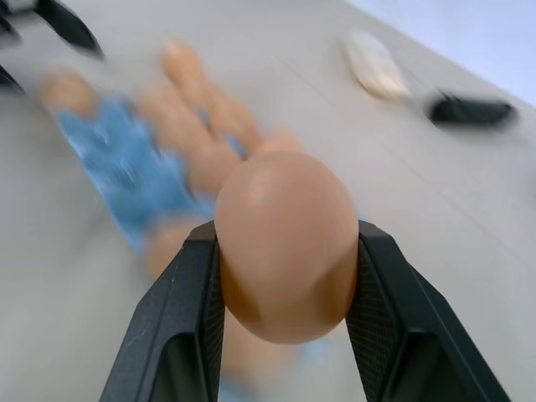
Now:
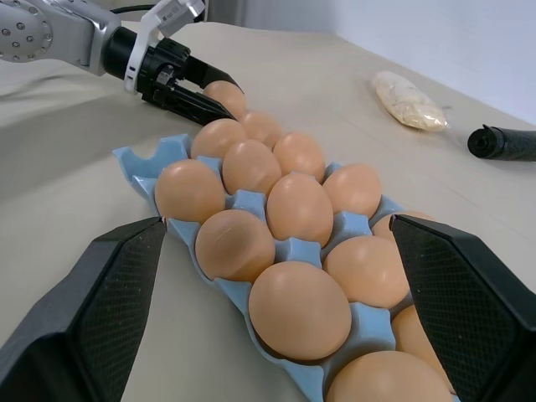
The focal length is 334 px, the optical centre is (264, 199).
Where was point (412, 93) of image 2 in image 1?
[379, 59]
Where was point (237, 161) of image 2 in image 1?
[165, 129]
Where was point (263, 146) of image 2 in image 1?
[191, 116]
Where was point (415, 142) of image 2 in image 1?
[375, 110]
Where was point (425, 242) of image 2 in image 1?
on the gripper
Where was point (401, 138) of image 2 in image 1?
[361, 105]
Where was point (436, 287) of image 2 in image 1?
on the gripper
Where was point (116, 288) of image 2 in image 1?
on the gripper
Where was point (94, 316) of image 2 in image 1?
on the gripper
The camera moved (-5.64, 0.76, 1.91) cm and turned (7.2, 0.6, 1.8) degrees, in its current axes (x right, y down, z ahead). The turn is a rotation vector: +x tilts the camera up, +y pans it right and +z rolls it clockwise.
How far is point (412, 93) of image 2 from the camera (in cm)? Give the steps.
Same point in image 1: (379, 59)
Lens distortion: small
With the camera's turn undone = (379, 59) rotated by (-7.2, -0.6, -1.8) degrees = (367, 103)
Shift in x = 367 - 412 = -45 px
Pixels from centre = 367 - 264 = 103 px
Depth = (focal length * move right - pixels from centre * move ahead) / shift = (334 * (-5.64) - 103 * 1.91) / (-45) = (-1883.76 - 196.73) / (-45) = -2080.49 / (-45) = 46.2 cm
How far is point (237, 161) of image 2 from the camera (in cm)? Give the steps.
Same point in image 1: (165, 129)
Lens distortion: small
With the camera's turn undone = (165, 129) rotated by (-7.2, -0.6, -1.8) degrees = (161, 175)
Shift in x = 161 - 237 = -76 px
Pixels from centre = 161 - 264 = -103 px
Depth = (focal length * move right - pixels from centre * move ahead) / shift = (334 * (-5.64) - (-103) * 1.91) / (-76) = (-1883.76 - (-196.73)) / (-76) = -1687.03 / (-76) = 22.2 cm
